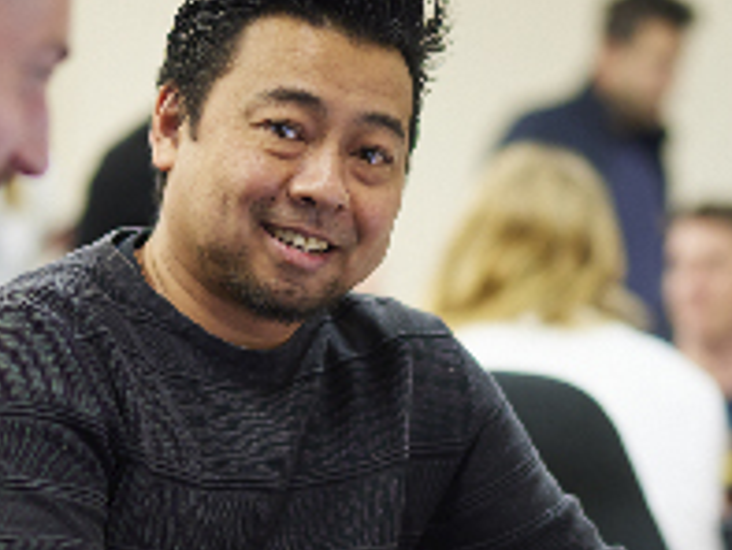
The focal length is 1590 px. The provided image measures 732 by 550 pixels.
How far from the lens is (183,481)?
3.30 ft

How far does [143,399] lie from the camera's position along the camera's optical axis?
100 cm

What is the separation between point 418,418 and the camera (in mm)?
1119

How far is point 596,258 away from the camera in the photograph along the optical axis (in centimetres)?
209

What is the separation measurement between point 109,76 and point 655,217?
164cm

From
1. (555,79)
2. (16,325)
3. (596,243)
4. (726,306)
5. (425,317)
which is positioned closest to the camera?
(16,325)

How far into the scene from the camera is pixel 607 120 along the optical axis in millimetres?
3937

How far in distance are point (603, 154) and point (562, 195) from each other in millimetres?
1752

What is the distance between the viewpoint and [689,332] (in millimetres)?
3146

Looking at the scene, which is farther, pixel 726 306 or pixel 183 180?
pixel 726 306

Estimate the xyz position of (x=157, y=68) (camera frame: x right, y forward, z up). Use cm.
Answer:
(-15, 114, 15)

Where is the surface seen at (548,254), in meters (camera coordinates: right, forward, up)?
(0.24, 2.06, 0.03)

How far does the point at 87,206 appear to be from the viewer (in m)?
1.40

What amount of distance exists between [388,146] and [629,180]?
2920 mm

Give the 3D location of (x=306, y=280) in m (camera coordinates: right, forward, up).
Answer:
(-0.04, 1.04, 0.00)

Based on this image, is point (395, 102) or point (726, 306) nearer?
point (395, 102)

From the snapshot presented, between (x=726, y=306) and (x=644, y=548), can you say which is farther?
(x=726, y=306)

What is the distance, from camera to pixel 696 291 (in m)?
3.17

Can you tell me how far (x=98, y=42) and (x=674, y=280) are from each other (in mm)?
1800

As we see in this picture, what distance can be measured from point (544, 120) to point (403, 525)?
9.27 ft

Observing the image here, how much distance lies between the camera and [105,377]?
3.26ft

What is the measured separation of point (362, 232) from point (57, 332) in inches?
8.2

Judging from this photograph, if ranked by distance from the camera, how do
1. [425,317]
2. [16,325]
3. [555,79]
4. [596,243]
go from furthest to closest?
1. [555,79]
2. [596,243]
3. [425,317]
4. [16,325]
